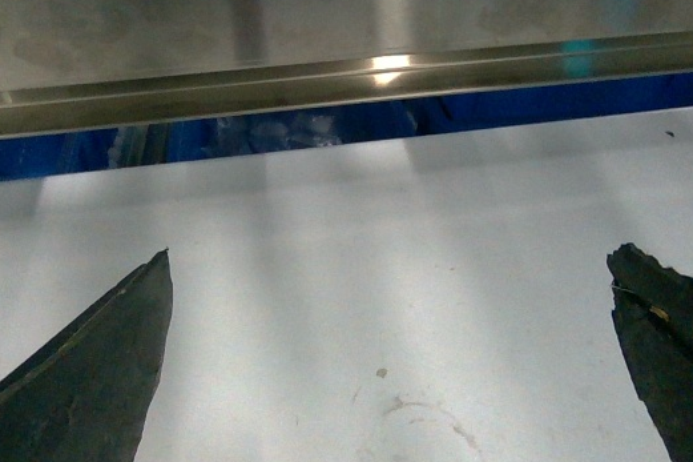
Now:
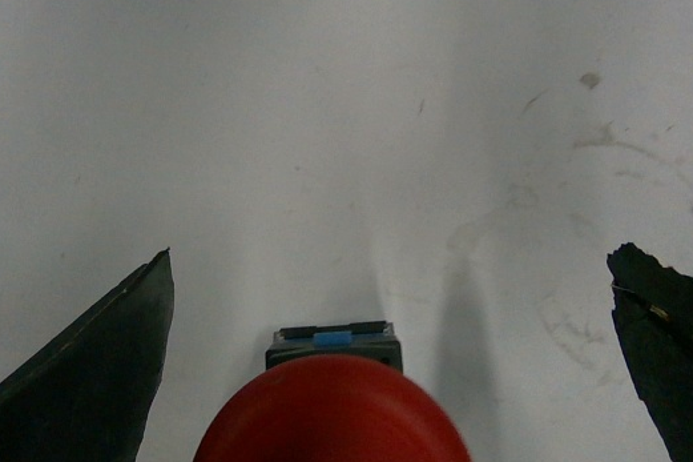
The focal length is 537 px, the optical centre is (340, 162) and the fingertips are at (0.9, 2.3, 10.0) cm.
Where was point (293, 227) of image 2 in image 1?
out of view
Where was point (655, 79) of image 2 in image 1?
[413, 360]
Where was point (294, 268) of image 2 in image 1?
out of view
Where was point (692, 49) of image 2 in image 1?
[427, 337]
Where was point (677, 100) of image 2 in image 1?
[428, 368]
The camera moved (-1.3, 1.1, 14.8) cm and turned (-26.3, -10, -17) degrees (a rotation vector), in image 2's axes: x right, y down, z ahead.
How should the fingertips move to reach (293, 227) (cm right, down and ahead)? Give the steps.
Match in image 1: out of view, so can't triangulate
Estimated depth ≈ 14.6 cm
Right of the camera = (x - centre x) · depth / focal length = (293 - 340) · 14.6 / 537 = -1.3 cm
Down from the camera = (y - centre y) · depth / focal length = (227 - 162) · 14.6 / 537 = 1.8 cm
From the fingertips = (right, down, depth) - fingertips = (-1.3, 1.8, 14.6) - (0.9, 2.3, 10.0) = (-2.2, -0.5, 4.6) cm
Would the fingertips close on that exact spot? no
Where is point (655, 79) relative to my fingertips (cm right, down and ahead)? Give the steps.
Match in image 1: (413, 360)
Lens distortion: small
With the camera's turn undone = (413, 360) rotated by (26.3, 10, 17) degrees = (480, 136)
Shift in x = 480 - 655 = -175 px
Pixels from centre = 480 - 340 = 140 px
Depth = (focal length · move right - pixels from centre · move ahead) / shift = (537 · (-1.3) - 140 · 14.8) / (-175) = (-698.1 - 2072) / (-175) = -2770.1 / (-175) = 15.8 cm
Right of the camera = (x - centre x) · depth / focal length = (655 - 340) · 15.8 / 537 = 9.3 cm
Down from the camera = (y - centre y) · depth / focal length = (79 - 162) · 15.8 / 537 = -2.4 cm
From the fingertips = (right, down, depth) - fingertips = (9.3, -2.4, 15.8) - (0.9, 2.3, 10.0) = (8.4, -4.7, 5.8) cm
Would the fingertips close on that exact spot? no
